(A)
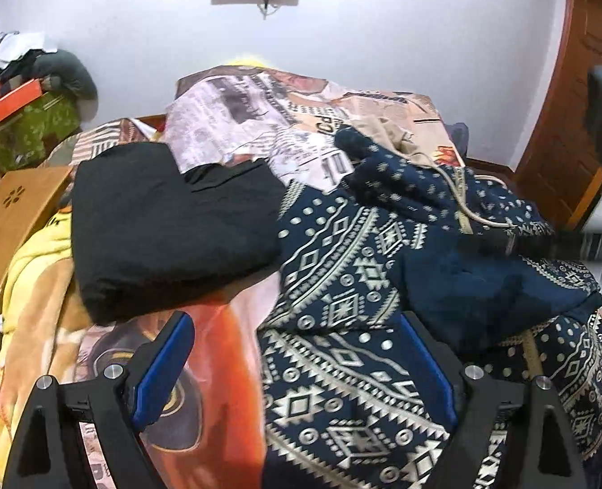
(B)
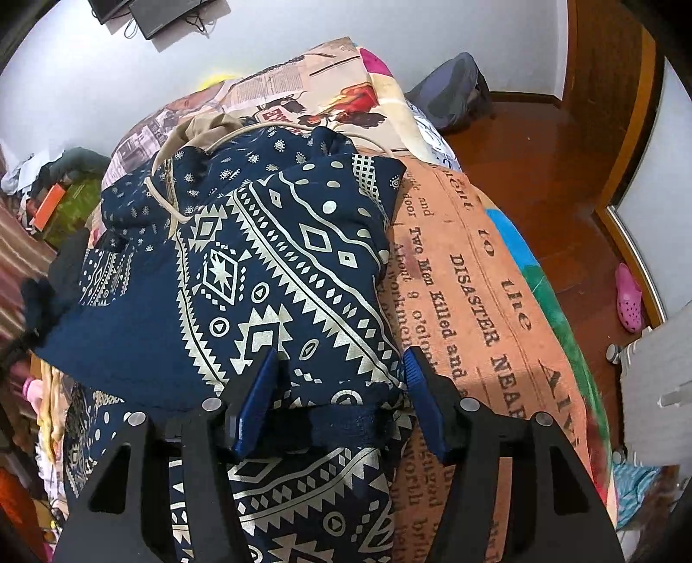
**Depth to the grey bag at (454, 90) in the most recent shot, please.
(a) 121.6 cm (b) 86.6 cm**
(b)

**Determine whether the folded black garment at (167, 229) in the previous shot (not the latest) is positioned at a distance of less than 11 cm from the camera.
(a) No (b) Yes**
(a)

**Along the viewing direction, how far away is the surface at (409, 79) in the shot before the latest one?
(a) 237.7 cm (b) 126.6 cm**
(b)

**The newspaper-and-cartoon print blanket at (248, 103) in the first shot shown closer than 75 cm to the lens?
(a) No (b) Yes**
(b)

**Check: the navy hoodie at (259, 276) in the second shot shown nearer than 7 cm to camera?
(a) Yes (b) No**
(b)

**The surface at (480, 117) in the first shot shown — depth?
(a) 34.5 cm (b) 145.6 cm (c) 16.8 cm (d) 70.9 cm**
(b)

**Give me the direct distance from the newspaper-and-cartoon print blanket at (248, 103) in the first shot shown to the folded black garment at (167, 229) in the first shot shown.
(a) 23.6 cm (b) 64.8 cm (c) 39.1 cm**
(c)

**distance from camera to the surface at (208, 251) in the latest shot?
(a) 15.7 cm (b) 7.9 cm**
(a)

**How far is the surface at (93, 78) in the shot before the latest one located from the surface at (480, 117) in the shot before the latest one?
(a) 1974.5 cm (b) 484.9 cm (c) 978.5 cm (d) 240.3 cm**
(d)

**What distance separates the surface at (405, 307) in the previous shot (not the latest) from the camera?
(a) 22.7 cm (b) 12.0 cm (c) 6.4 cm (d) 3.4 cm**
(a)

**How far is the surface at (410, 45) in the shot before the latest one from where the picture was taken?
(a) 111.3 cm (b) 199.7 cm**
(a)

